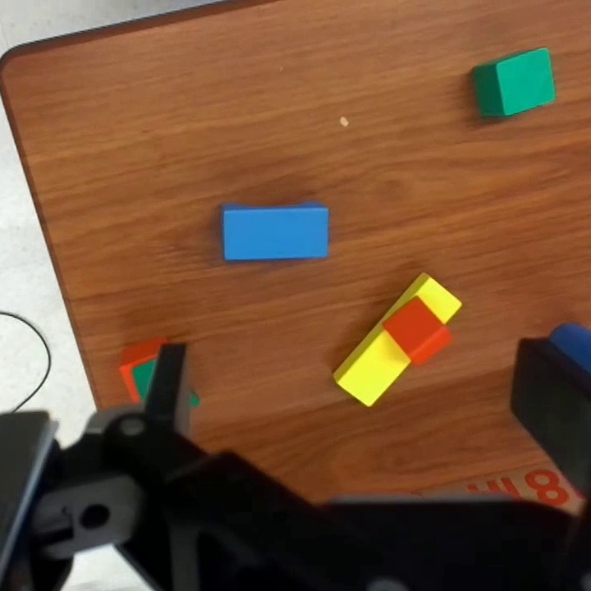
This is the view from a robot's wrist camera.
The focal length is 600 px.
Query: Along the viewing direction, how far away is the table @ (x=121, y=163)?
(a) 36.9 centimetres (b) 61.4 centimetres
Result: (a) 36.9 centimetres
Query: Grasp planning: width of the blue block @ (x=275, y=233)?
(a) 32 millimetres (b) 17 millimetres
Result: (a) 32 millimetres
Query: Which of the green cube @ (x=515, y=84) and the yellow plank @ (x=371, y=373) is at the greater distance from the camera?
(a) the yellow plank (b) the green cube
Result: (a) the yellow plank
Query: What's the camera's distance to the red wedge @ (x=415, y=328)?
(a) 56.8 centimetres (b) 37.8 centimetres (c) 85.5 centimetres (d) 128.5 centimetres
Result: (b) 37.8 centimetres
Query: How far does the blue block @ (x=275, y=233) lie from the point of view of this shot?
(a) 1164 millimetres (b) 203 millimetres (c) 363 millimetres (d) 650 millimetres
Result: (c) 363 millimetres
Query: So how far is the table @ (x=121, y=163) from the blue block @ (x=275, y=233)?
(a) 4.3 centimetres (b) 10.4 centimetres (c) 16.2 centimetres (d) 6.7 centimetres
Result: (b) 10.4 centimetres
